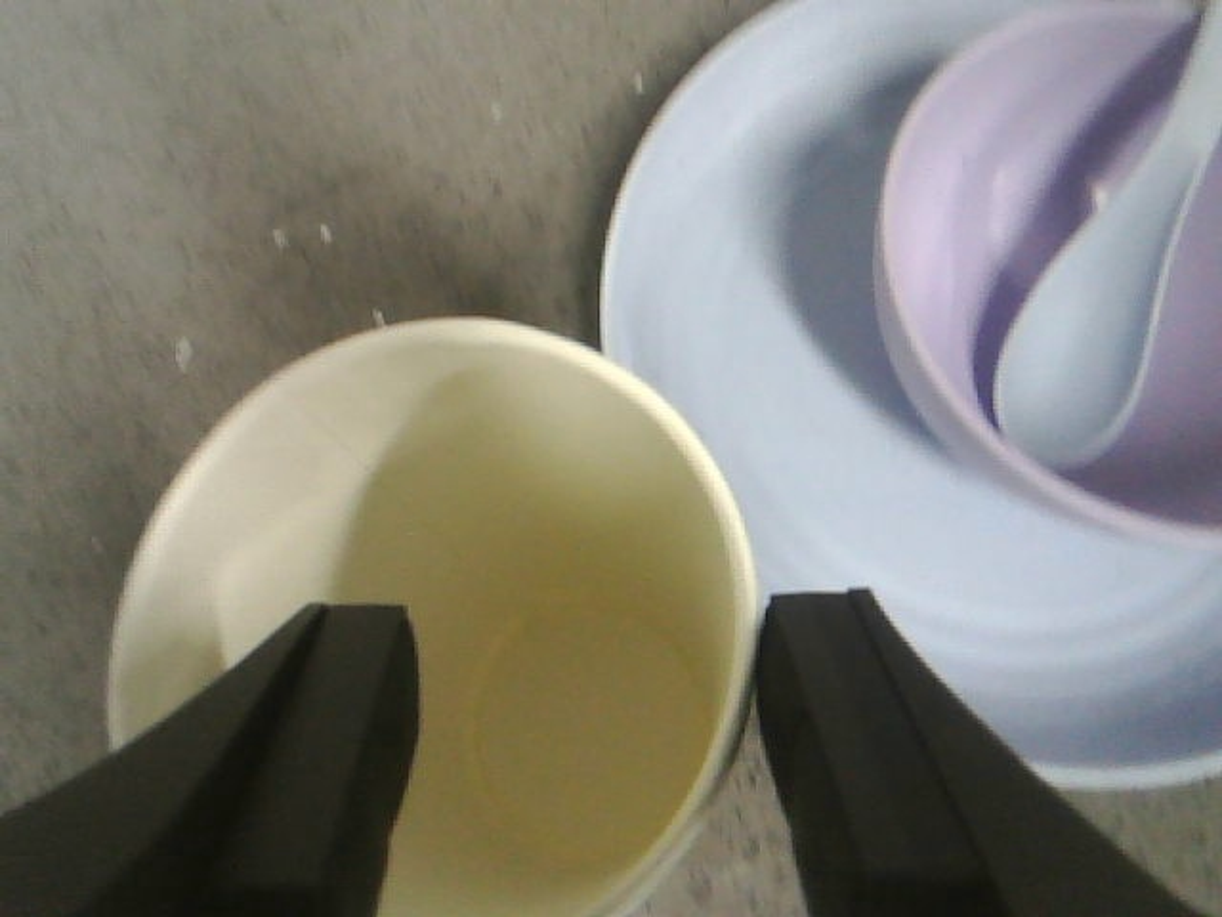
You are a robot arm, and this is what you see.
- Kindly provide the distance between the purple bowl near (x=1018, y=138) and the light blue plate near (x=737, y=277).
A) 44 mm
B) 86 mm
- B) 86 mm
